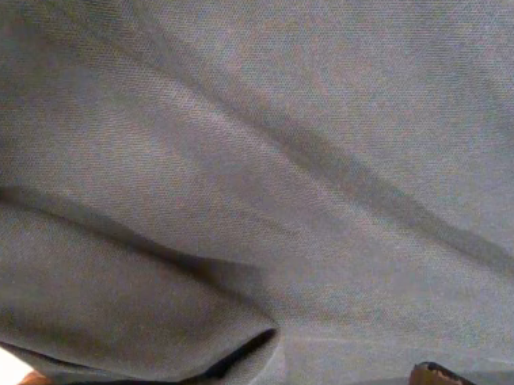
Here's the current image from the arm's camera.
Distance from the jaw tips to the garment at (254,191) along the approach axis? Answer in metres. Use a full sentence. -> The axial distance from the jaws to the garment at (254,191) is 0.090 m.
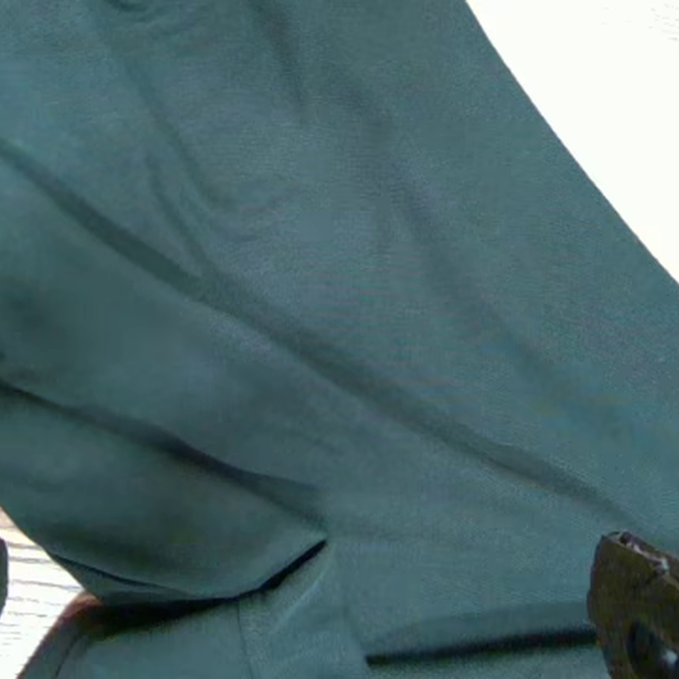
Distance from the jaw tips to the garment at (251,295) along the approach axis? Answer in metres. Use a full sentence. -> The axial distance from the jaws to the garment at (251,295) is 0.169 m.
